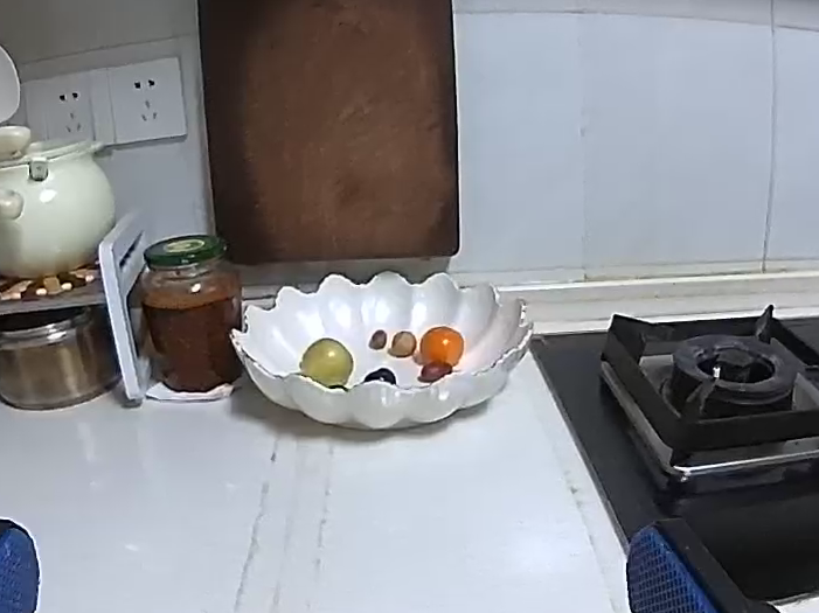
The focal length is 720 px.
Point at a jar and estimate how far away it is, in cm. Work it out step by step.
Location: (194, 287)
Edge pixels: (189, 236), (191, 391)
Apparent size = √((191 - 189)² + (391 - 236)²) = 155 px
Real size ≈ 15.4 cm
Distance = focal length × real size / apparent size = 720 × 15.4 / 155 = 71.5 cm
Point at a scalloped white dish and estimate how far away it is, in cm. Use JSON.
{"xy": [492, 319], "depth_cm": 72.1}
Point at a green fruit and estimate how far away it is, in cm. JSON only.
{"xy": [324, 350], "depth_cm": 66.7}
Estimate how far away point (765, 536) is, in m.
0.414
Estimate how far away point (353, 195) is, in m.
0.757
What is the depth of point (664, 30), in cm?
69.6
